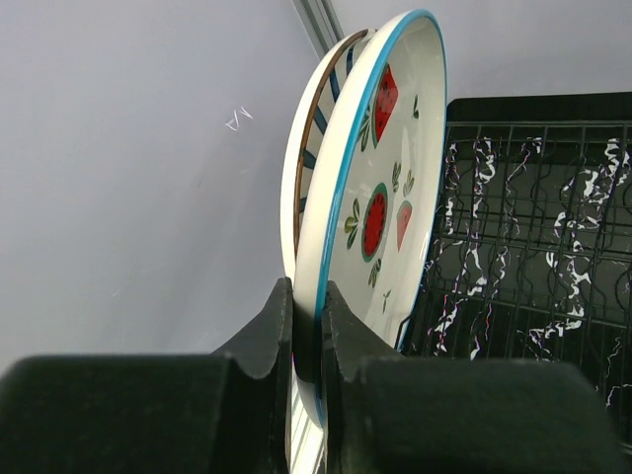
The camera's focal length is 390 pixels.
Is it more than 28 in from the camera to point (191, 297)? no
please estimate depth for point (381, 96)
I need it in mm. Point (381, 96) sits 183 mm from the camera.
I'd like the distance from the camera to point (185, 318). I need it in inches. Point (185, 318) is at a depth of 14.4 in.
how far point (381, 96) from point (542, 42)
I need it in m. Point (542, 42) lies at a distance from point (381, 96) of about 0.359 m.
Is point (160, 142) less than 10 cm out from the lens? no
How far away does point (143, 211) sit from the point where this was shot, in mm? From where the picture was taken, point (143, 211) is about 311 mm away.
